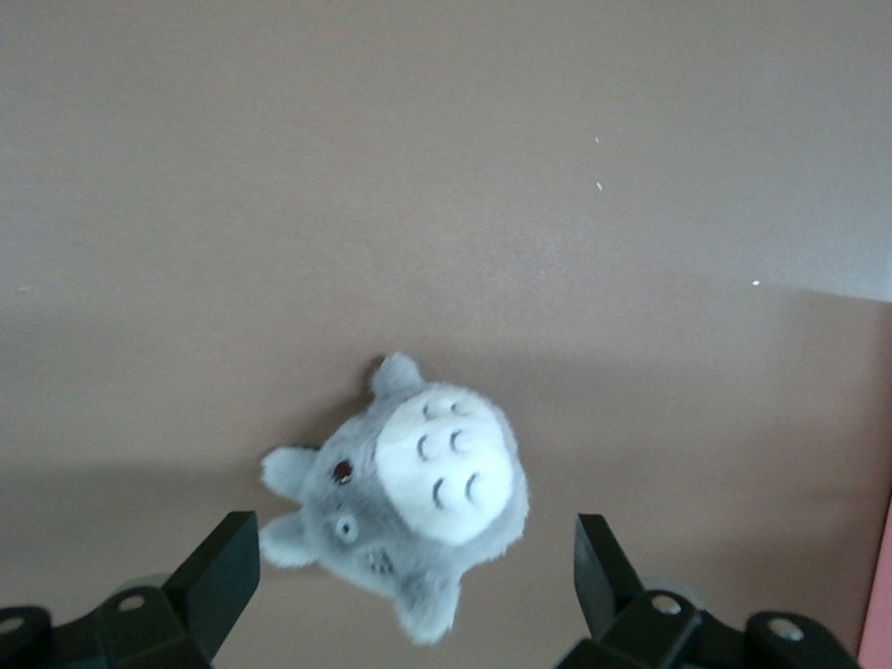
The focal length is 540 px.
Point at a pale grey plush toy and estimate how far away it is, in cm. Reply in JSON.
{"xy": [410, 498], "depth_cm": 18.3}
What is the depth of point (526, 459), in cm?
28.6
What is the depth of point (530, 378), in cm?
28.3
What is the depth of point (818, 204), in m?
0.350
